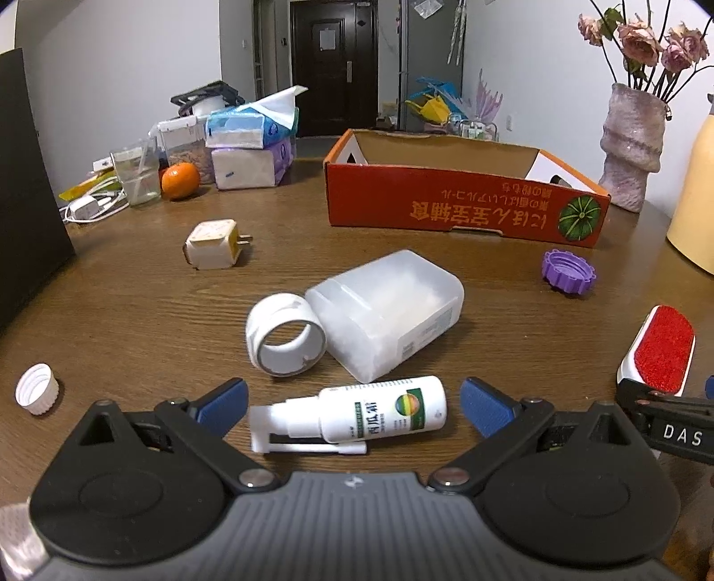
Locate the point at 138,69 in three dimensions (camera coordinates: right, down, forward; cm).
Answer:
(-187.9, -197.2, 190.7)

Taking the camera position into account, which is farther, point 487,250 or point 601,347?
point 487,250

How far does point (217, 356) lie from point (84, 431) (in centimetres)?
14.7

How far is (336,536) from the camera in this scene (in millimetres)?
44

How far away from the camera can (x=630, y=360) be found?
162 millimetres

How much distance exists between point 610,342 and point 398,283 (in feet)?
0.61

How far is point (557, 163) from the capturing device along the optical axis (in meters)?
0.41

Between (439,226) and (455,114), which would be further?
(455,114)

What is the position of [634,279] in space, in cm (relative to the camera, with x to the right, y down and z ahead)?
(31.7, -2.1, 28.1)

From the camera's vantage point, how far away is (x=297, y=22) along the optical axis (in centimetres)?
329.6

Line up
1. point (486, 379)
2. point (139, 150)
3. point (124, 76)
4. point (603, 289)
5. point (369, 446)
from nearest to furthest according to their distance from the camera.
point (369, 446)
point (486, 379)
point (603, 289)
point (139, 150)
point (124, 76)

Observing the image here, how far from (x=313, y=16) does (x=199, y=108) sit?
4438mm

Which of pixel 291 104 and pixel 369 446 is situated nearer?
pixel 369 446

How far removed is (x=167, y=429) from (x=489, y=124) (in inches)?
85.07

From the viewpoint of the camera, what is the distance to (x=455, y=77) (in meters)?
2.39

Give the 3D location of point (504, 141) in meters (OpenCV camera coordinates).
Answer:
(0.874, -0.916, 1.665)

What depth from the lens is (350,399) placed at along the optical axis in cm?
13.9

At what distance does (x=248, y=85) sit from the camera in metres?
2.65

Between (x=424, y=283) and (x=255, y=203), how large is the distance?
30.8 centimetres

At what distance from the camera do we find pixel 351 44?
11.555 feet

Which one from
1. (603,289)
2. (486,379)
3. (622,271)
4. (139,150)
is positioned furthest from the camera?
(139,150)

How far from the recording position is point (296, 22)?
3.30 metres

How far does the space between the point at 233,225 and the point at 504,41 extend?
2.12 m
